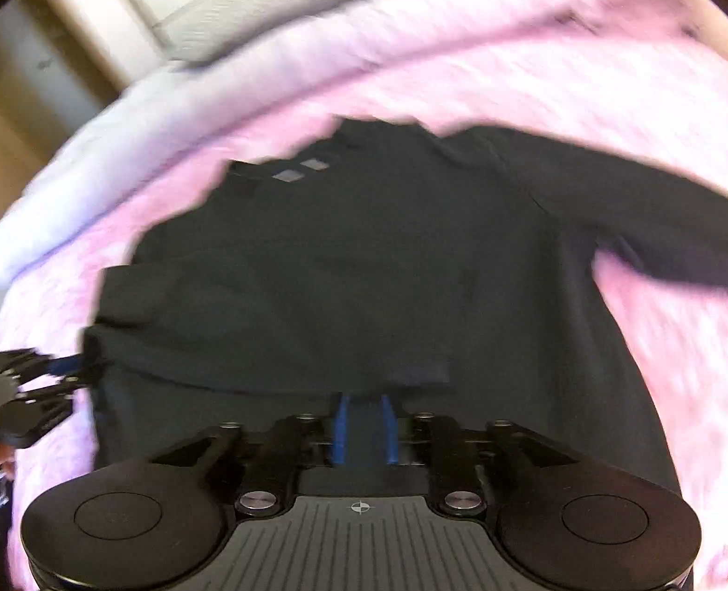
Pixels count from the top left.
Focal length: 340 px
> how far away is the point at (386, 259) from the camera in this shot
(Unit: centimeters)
~26cm
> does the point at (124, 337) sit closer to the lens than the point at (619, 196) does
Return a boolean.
false
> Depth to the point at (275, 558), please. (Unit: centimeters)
~4cm
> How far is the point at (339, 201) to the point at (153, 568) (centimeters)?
~29cm
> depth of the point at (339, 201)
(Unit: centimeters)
~30cm
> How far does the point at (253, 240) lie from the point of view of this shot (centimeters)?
~30cm
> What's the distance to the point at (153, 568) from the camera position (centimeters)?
~3cm
